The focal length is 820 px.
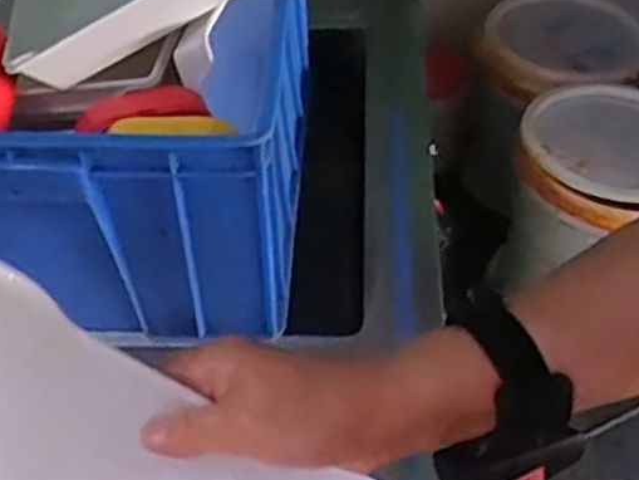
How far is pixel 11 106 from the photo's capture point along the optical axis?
756mm

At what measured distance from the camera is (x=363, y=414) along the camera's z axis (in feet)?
1.178

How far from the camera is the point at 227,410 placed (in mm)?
357

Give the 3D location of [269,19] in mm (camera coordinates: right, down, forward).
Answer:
(-61, -269, 996)

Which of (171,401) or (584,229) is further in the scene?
(584,229)

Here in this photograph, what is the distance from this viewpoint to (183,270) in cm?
69.9

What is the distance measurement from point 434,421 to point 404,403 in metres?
0.015

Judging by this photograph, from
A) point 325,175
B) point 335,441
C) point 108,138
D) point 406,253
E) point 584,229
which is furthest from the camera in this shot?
point 584,229

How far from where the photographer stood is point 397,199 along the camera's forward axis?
829 mm

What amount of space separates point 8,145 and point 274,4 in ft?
1.548

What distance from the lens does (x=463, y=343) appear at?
380 millimetres

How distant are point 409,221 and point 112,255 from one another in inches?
11.90

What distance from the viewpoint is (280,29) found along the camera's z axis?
101.1cm

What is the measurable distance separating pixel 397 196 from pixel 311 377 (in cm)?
48.4

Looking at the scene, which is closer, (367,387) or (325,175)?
(367,387)

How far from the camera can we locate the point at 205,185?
2.078 feet

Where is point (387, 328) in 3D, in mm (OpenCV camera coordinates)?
(63, 83, 780)

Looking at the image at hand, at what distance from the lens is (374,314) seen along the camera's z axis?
78.6 cm

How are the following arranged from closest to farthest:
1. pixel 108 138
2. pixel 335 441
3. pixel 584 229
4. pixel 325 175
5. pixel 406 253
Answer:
pixel 335 441
pixel 108 138
pixel 406 253
pixel 325 175
pixel 584 229

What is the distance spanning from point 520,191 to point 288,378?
53.84 inches

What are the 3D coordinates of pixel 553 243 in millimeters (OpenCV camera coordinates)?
(462, 5, 1659)

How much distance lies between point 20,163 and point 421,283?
1.273 feet
